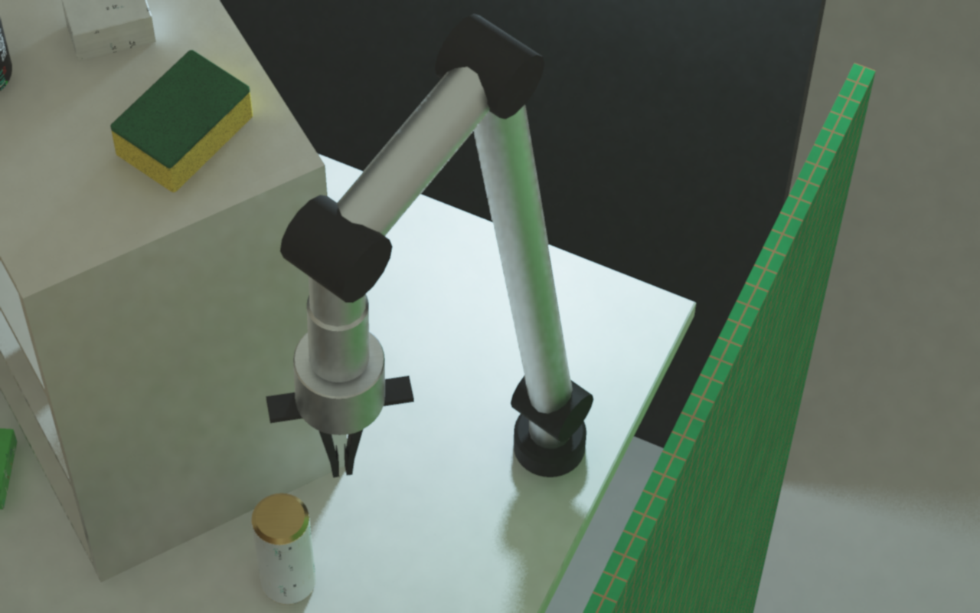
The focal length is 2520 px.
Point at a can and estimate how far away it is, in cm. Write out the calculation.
Location: (284, 548)
Edges: (255, 552), (312, 545)
Apparent size = √((312 − 255)² + (552 − 545)²) = 57 px
True size ≈ 5.2 cm
Depth = focal length × true size / apparent size = 2520 × 5.2 / 57 = 229.9 cm
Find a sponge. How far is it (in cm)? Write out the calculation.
Location: (181, 120)
Edges: (134, 166), (229, 73)
Apparent size = √((229 − 134)² + (166 − 73)²) = 133 px
True size ≈ 10.9 cm
Depth = focal length × true size / apparent size = 2520 × 10.9 / 133 = 206.5 cm
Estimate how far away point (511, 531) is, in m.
2.458
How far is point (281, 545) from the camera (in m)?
2.304
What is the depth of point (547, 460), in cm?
246.2
